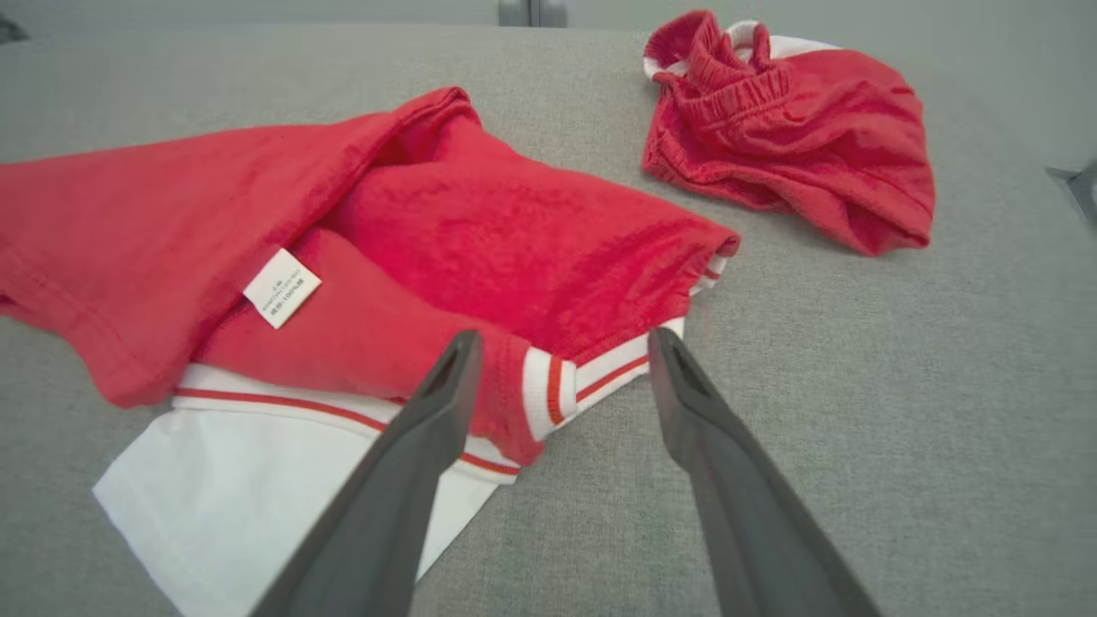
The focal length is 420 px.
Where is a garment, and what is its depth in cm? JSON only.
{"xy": [790, 131], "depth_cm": 20.9}
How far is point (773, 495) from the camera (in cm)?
6.4
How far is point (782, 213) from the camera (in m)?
0.235
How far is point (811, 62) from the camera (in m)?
0.266
